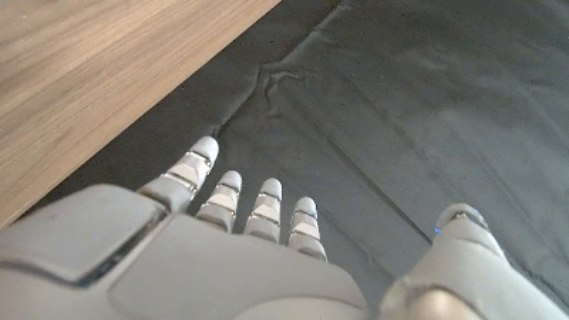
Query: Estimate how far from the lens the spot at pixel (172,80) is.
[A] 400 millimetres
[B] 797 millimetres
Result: A
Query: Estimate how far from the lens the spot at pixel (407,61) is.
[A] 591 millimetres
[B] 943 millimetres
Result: A
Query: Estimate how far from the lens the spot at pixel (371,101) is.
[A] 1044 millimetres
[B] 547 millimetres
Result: B
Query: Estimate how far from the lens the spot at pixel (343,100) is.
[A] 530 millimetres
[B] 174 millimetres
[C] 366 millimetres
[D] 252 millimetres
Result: A
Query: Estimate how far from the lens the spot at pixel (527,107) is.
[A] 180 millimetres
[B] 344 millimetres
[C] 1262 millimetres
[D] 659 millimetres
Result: D
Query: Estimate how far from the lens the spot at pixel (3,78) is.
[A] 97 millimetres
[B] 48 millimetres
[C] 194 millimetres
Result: C
